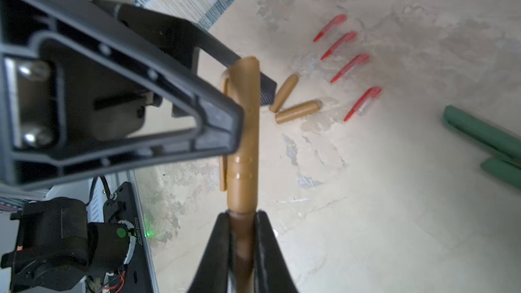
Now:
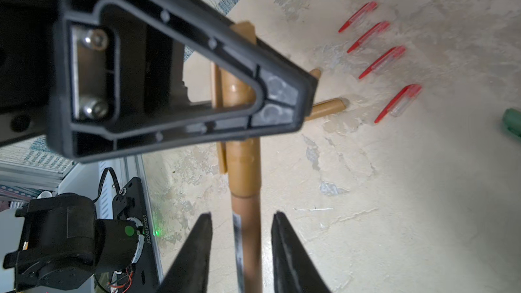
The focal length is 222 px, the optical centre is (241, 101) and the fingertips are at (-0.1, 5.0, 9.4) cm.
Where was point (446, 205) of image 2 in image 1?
[401, 189]
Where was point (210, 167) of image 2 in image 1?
[198, 168]
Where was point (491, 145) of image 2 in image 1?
[435, 136]
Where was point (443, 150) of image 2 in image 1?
[399, 142]
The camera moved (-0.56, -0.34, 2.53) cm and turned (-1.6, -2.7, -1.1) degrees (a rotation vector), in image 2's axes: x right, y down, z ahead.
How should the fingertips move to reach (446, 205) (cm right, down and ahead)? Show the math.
Same point in image 1: (401, 189)
Lens distortion: small
Without the rotation = (401, 189) rotated by (1.6, 2.7, 1.1) degrees = (414, 188)
Shift in x = 414 - 446 = -32 px
Pixels from centre = 414 - 241 = 173 px
Depth = (focal length * move right - pixels from centre * move ahead) / shift = (222 * (-0.56) - 173 * 2.53) / (-32) = (-124.32 - 437.69) / (-32) = -562.01 / (-32) = 17.6 cm
Right of the camera: about 16.3 cm
Down from the camera: about 7.8 cm
From the fingertips = (right, down, depth) - fingertips = (16.3, 7.8, 17.6) - (-0.1, 5.0, 9.4) = (16.4, 2.8, 8.2) cm
Between the fingers? no
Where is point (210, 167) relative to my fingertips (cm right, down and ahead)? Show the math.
Same point in image 1: (198, 168)
Lens distortion: small
Without the rotation = (198, 168) rotated by (1.6, 2.7, 1.1) degrees = (208, 160)
Shift in y = 160 - 167 = -7 px, too small to triangulate
Estimated depth: about 32.8 cm
Right of the camera: about -4.7 cm
Down from the camera: about 9.2 cm
From the fingertips = (right, down, depth) - fingertips = (-4.7, 9.2, 32.8) - (-0.1, 5.0, 9.4) = (-4.6, 4.2, 23.4) cm
Between the fingers? no
